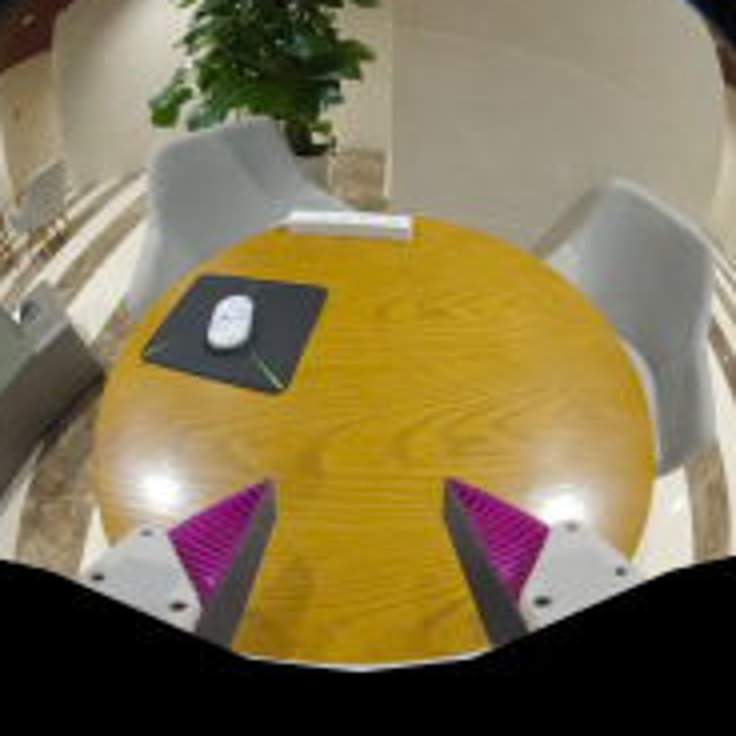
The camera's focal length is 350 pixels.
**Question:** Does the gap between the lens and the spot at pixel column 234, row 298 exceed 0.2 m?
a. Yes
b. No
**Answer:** a

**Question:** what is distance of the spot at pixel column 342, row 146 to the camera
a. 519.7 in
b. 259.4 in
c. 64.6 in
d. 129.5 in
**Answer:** d

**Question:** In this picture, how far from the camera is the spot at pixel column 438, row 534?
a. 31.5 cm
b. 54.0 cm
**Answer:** a

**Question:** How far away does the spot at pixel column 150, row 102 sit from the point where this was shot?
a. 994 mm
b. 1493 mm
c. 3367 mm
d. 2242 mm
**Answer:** a

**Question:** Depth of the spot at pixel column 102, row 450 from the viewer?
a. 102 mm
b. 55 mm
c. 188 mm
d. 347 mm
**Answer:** d

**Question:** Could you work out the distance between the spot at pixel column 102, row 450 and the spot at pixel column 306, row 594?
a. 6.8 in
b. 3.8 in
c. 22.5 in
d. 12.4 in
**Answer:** d

